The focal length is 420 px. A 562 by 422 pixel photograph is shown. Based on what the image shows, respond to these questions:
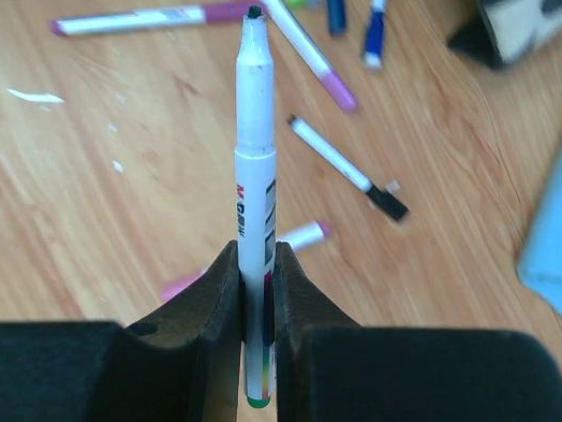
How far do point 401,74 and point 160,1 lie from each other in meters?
0.176

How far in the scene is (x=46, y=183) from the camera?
279 mm

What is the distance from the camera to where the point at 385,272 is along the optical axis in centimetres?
30.3

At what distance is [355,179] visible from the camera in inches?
11.34

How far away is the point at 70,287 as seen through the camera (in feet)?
0.933

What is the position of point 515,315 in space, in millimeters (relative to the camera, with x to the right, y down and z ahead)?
(176, 78, 314)

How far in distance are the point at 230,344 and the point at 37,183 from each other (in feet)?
0.802

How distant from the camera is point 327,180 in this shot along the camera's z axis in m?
0.296

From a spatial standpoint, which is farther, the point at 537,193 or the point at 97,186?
the point at 537,193

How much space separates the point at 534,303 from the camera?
12.37 inches

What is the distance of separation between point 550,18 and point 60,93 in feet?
1.034

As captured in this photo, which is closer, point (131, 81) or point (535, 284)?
point (131, 81)

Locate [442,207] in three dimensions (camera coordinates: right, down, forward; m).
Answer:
(0.118, -0.003, 0.304)

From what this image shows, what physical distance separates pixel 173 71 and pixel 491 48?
215 mm

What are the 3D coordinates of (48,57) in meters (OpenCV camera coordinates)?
(-0.157, -0.104, 0.275)

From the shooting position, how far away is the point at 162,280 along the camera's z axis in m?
0.290

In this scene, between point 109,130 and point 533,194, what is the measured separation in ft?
1.015

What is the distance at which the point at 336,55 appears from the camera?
0.957 ft

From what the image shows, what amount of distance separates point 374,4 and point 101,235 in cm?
24.6

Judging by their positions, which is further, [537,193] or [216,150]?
[537,193]

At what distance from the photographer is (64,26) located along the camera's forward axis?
0.266m
